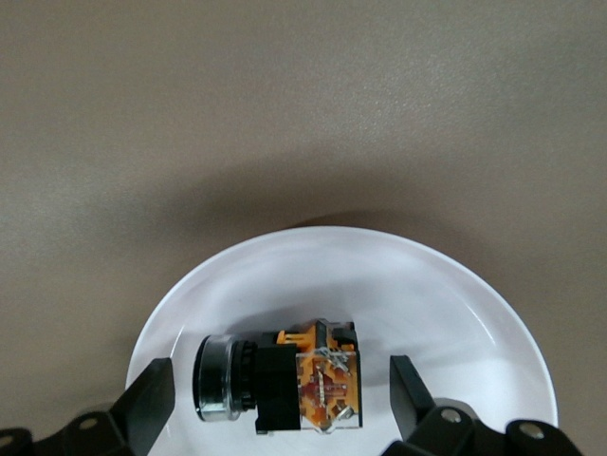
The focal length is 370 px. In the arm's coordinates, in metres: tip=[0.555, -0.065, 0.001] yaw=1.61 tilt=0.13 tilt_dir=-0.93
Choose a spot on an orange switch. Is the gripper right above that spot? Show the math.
Orange switch: at (280, 380)
Spot straight below the gripper: (281, 363)
Offset right in the picture ~ 0.002 m
Offset up in the picture ~ 0.003 m
Picture right, in the arm's axes = (cos(yaw), sin(yaw)) = (cos(1.61), sin(1.61)) = (-0.039, 0.999)
Picture up, in the arm's axes = (-sin(yaw), cos(yaw)) = (-0.999, -0.039)
Move = offset right * picture right + offset up * picture up = 0.002 * (-0.039, 0.999) + 0.003 * (-0.999, -0.039) = (-0.003, 0.002) m
Goal = tip + move = (0.555, -0.065) + (-0.003, 0.002) = (0.552, -0.063) m
Distance to move = sqrt((-0.003)**2 + 0.002**2) = 0.004 m
Lined up (within 0.02 m)? 0.004 < 0.02, so yes
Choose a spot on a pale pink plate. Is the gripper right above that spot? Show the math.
Pale pink plate: at (379, 276)
Spot straight below the gripper: (281, 363)
Offset right in the picture ~ 0.043 m
Offset up in the picture ~ 0.040 m
Picture right, in the arm's axes = (cos(yaw), sin(yaw)) = (cos(1.61), sin(1.61)) = (-0.039, 0.999)
Picture up, in the arm's axes = (-sin(yaw), cos(yaw)) = (-0.999, -0.039)
Move = offset right * picture right + offset up * picture up = 0.043 * (-0.039, 0.999) + 0.040 * (-0.999, -0.039) = (-0.042, 0.041) m
Goal = tip + move = (0.555, -0.065) + (-0.042, 0.041) = (0.513, -0.024) m
Distance to move = sqrt((-0.042)**2 + 0.041**2) = 0.059 m
Lined up (within 0.02 m)? 0.059 >= 0.02, so no
